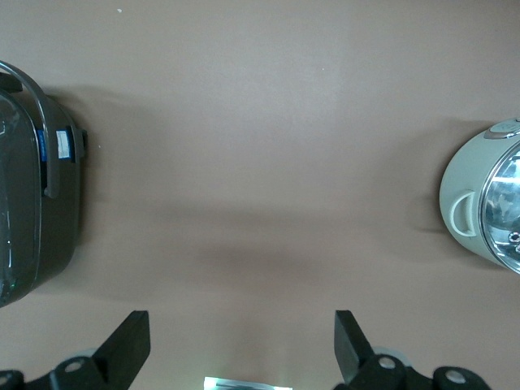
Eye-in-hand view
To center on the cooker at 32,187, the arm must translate left.
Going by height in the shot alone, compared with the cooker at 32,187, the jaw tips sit lower.
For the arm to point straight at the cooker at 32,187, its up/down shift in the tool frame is 53 millimeters up.
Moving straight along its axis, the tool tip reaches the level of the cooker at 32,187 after 300 millimeters.
